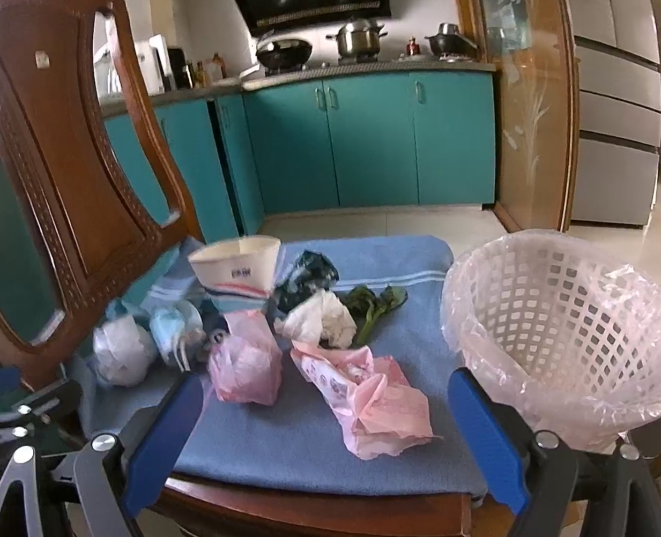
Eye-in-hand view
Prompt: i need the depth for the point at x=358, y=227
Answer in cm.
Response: 164.5 cm

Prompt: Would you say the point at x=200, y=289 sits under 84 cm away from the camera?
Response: Yes

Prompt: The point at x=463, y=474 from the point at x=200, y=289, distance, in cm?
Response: 42.3 cm

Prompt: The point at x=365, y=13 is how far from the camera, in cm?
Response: 152.0 cm

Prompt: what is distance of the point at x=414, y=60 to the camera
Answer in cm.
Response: 137.1 cm

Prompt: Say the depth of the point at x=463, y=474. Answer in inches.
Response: 7.0 in

